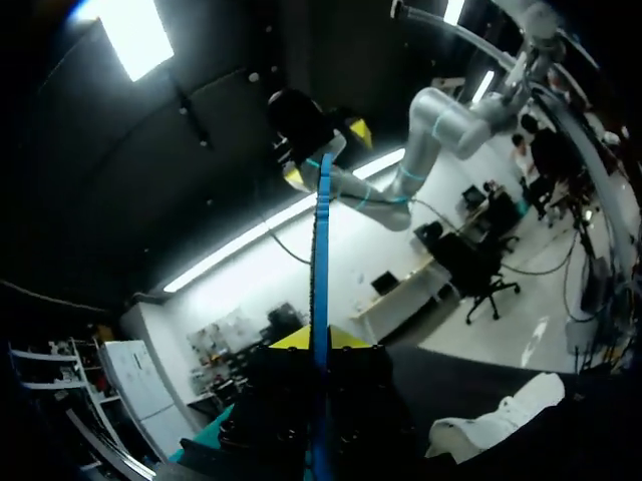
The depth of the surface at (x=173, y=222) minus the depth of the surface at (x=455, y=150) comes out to 2.5 m.
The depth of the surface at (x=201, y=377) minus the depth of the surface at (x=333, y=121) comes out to 2.3 m.
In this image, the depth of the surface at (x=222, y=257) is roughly 3.0 m.
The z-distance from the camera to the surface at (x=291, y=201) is 3.0 m.
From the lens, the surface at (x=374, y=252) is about 3.3 m away.
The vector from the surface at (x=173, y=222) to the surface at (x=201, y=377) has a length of 2.6 m.
